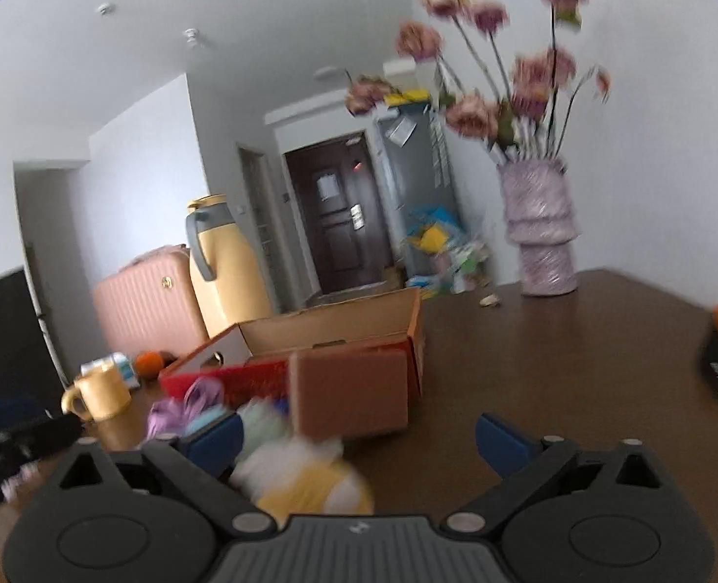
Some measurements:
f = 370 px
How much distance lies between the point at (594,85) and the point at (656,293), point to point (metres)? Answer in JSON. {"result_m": 0.418}
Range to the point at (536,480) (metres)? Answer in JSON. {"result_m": 0.069}
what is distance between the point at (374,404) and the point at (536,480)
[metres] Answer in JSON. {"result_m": 0.234}
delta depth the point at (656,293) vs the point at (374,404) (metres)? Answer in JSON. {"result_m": 0.157}
